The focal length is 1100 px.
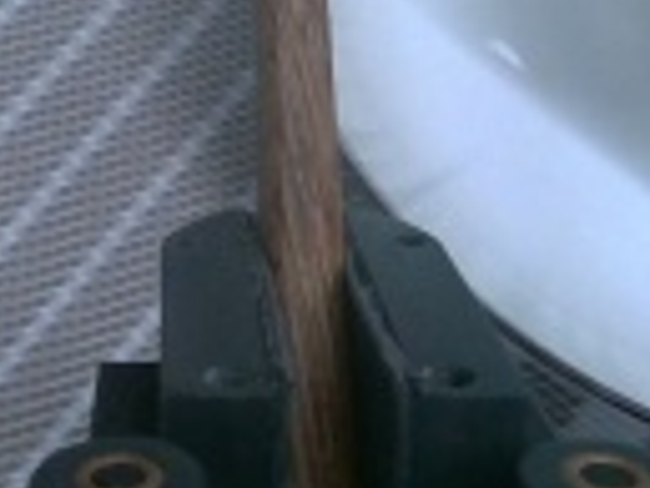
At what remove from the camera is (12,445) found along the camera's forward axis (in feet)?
0.52

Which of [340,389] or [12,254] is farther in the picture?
[12,254]

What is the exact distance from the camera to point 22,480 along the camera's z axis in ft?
0.51

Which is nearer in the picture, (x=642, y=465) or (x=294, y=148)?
(x=642, y=465)

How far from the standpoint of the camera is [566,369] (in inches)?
5.66

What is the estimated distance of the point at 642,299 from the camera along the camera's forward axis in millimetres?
172

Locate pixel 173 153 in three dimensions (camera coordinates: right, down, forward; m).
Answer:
(-0.025, -0.015, 0.174)

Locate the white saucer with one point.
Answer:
(536, 218)

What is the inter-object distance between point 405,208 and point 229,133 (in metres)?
0.03

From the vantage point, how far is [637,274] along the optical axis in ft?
0.57

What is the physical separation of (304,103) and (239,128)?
66 millimetres

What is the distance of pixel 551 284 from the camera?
167 millimetres

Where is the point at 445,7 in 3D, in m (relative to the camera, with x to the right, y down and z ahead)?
(0.019, -0.038, 0.181)

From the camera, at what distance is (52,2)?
17.8 cm

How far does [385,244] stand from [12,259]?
8.2 cm

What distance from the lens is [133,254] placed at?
16.9cm

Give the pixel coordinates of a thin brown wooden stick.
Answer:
(289, 17)

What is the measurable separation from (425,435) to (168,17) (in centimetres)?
11.9

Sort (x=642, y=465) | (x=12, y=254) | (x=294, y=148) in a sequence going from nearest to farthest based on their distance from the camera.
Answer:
(x=642, y=465) → (x=294, y=148) → (x=12, y=254)
